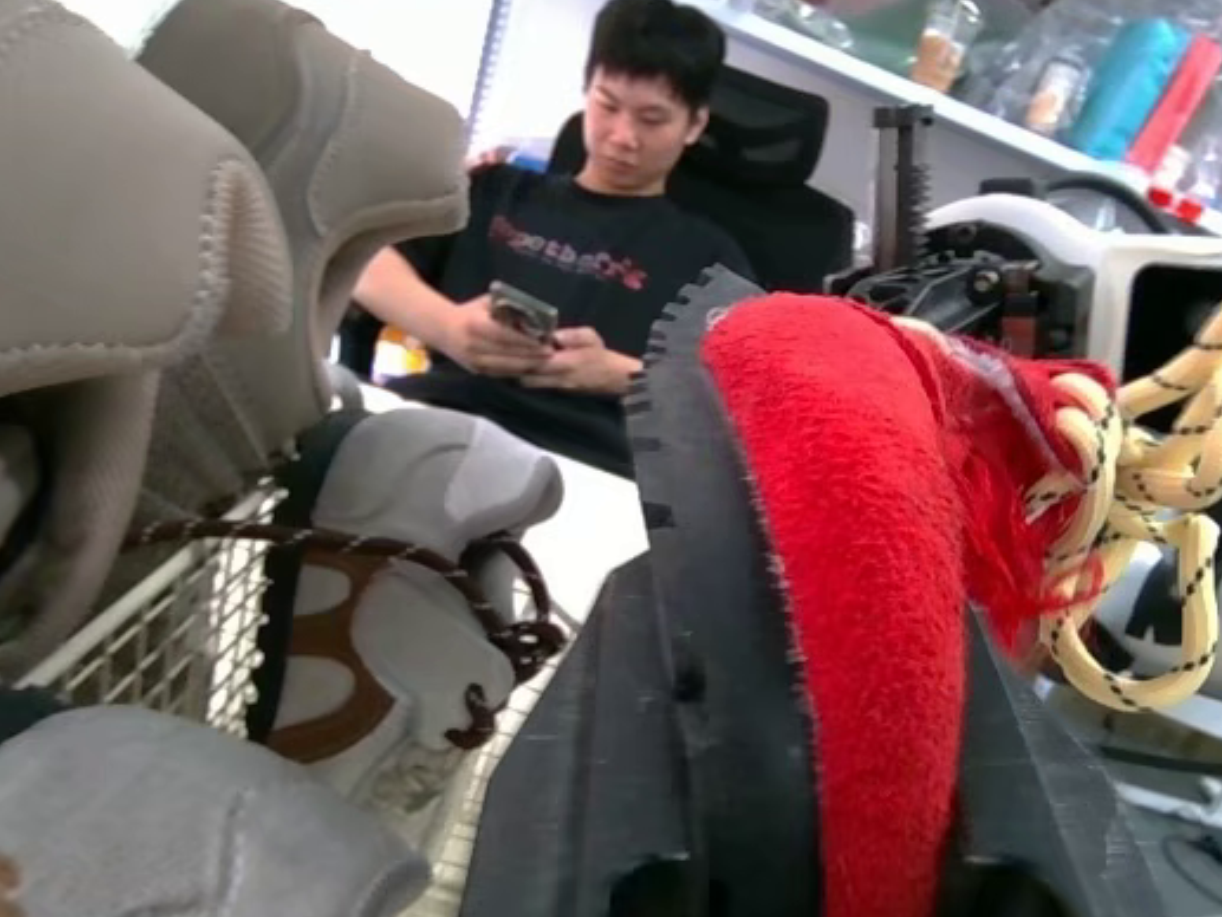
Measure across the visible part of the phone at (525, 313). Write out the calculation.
Physical span ≈ 8.0 cm
Edge pixels: (490, 298), (557, 327)
Span in the image = sqrt((557 - 490)^2 + (327 - 298)^2) = 73 px
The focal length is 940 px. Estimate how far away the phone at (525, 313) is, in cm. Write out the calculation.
Distance = focal length * physical span / span in the image = 940 * 8.0 / 73 = 103.0 cm
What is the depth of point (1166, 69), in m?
1.377
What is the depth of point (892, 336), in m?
0.091
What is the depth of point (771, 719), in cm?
6.1
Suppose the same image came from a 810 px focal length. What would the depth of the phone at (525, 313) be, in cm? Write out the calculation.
Distance = focal length * physical span / span in the image = 810 * 8.0 / 73 = 88.8 cm
